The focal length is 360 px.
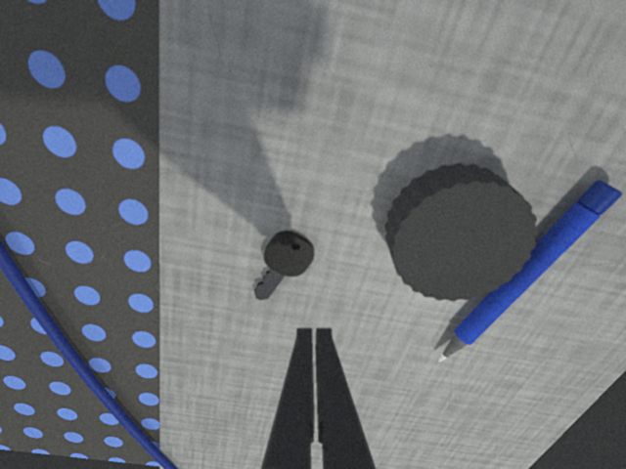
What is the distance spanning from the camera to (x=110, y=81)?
0.441ft

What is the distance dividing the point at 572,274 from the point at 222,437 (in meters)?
0.234

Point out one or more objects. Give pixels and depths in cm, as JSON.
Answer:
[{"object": "pen", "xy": [537, 263], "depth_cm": 15.9}, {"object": "cap", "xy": [459, 233], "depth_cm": 14.1}, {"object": "key", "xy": [284, 261], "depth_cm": 16.8}]

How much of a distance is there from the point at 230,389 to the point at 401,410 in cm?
10.8

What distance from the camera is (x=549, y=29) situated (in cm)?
12.2

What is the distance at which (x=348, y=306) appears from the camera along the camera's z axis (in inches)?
7.33

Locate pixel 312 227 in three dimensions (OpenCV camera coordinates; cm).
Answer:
(0.0, -0.3, 16.3)

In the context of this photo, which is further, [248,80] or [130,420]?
[130,420]

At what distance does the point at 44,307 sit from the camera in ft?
0.631

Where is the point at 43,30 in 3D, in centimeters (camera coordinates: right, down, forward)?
(-9.4, -7.1, 12.6)

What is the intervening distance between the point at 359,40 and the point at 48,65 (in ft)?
0.370

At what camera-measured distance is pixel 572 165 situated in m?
0.146

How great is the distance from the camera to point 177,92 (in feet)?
0.440

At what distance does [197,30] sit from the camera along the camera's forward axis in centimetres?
12.4

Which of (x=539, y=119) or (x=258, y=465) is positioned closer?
(x=539, y=119)

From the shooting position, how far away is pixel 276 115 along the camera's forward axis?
13.8 centimetres

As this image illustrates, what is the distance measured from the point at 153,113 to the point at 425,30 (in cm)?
10.4
